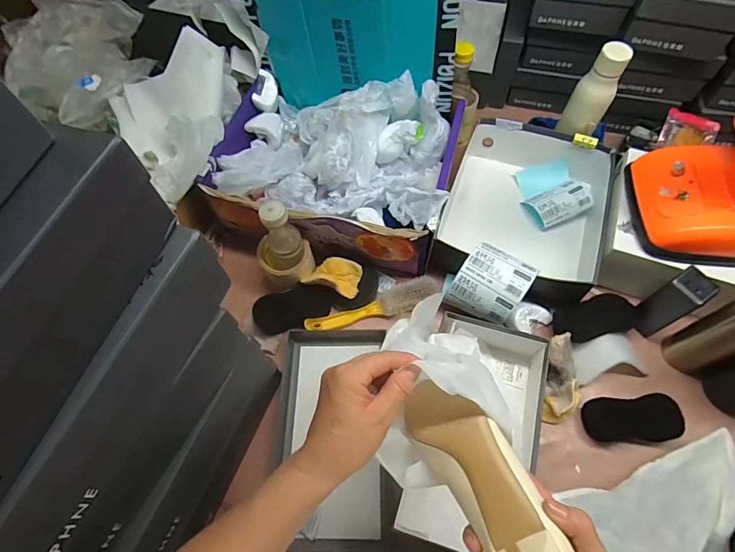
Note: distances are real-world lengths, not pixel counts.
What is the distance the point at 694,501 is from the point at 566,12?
78.3 cm

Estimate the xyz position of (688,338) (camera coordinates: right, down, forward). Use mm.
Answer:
(484, 93, 613)

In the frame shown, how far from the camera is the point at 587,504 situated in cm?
45.9

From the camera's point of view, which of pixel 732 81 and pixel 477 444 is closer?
pixel 477 444

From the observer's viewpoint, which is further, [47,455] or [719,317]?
[719,317]

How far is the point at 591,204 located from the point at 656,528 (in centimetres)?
51.0

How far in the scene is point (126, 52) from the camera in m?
0.88

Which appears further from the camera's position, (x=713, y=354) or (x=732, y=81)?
(x=732, y=81)

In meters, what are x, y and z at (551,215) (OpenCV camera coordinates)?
(0.337, -0.112, 0.744)

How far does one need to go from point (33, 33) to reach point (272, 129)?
21.71 inches

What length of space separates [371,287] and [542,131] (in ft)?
1.47

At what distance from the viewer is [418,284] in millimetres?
701

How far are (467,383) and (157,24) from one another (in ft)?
3.29

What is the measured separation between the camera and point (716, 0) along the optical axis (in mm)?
627

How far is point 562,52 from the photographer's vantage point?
0.80m

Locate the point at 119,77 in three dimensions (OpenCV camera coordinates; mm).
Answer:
(-457, -366, 750)

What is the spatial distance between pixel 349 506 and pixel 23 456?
41.5 centimetres

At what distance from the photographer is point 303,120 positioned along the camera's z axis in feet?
2.50

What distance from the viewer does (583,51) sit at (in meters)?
0.79

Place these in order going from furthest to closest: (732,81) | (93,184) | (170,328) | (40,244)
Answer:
(732,81) → (170,328) → (93,184) → (40,244)

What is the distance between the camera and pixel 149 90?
2.464 feet

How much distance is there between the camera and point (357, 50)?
2.281ft

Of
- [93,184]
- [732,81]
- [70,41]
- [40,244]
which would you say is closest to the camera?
[40,244]
